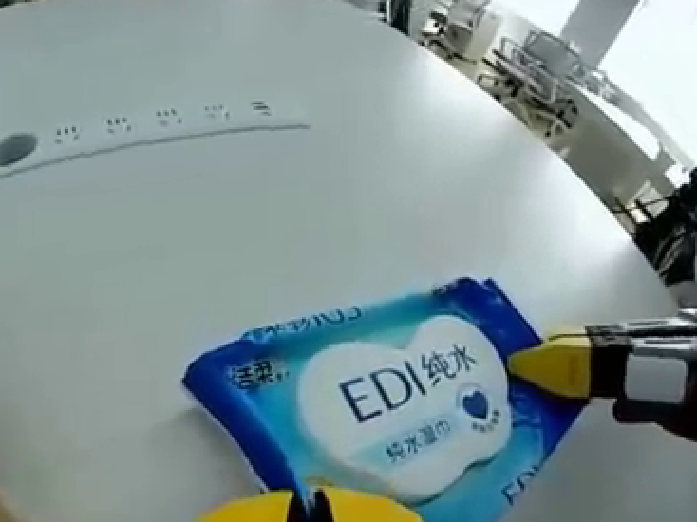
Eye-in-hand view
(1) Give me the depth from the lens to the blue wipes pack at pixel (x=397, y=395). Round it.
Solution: approximately 15 cm
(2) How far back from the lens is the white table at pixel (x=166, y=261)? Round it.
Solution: approximately 20 cm
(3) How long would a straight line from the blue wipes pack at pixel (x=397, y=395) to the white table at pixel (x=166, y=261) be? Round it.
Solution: approximately 14 cm
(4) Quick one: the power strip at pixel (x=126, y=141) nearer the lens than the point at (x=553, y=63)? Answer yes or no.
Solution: yes
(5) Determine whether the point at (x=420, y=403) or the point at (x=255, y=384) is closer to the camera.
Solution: the point at (x=255, y=384)
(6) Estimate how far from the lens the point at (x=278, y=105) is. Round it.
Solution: approximately 36 cm
